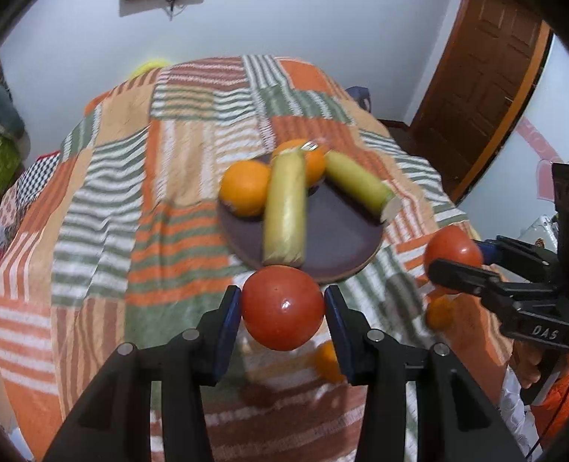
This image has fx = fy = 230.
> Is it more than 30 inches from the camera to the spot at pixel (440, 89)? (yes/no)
yes
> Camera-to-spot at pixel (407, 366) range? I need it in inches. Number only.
2.4
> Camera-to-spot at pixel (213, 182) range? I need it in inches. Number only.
11.0
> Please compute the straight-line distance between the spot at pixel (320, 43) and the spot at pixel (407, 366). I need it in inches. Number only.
59.5
